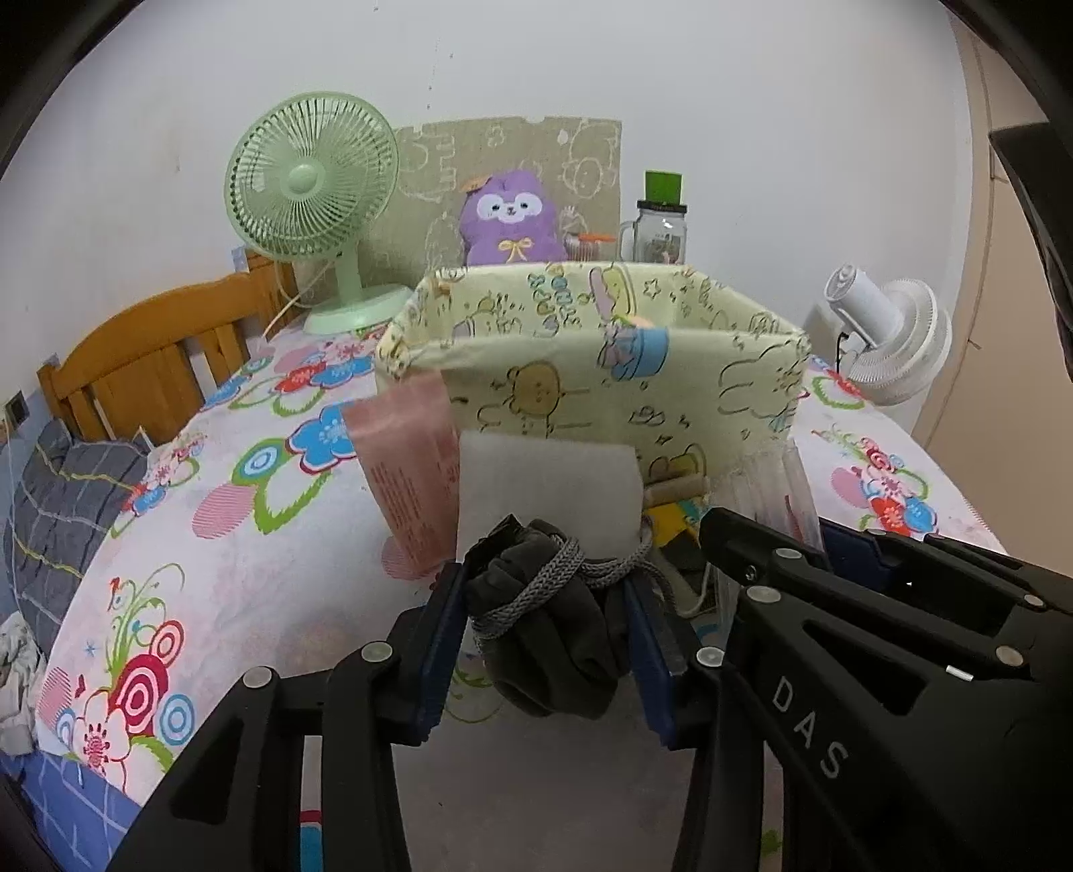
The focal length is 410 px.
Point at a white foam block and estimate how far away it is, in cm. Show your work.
Location: (587, 488)
Opposite edges: (459, 495), (641, 500)
Size in pixels = √((641 - 459)² + (500 - 495)²) = 182 px
Real size ≈ 6.2 cm
Depth = focal length × real size / size in pixels = 410 × 6.2 / 182 = 14.0 cm
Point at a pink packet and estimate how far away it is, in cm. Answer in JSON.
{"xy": [404, 434], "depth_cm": 13.8}
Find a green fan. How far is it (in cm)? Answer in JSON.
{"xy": [314, 171], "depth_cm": 30.7}
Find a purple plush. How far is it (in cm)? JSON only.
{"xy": [508, 219], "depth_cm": 48.3}
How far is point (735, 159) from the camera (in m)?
0.52
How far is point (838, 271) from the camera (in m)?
0.56
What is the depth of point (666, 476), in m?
0.19
